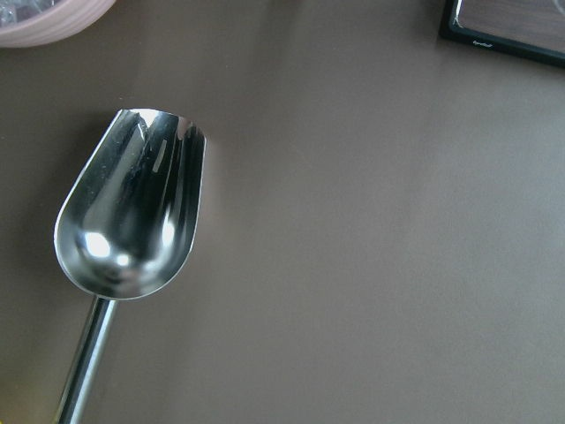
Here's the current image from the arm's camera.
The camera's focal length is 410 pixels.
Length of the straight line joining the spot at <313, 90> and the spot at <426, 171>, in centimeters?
Just about 11.6 centimeters.

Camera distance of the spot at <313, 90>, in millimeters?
Close to 334 millimeters.

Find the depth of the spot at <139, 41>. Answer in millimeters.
Somewhere near 328 millimeters.

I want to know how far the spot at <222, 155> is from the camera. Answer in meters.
It's roughly 0.334 meters from the lens.

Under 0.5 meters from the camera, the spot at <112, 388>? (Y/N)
Y

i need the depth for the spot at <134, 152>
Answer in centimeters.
31.2 centimeters.

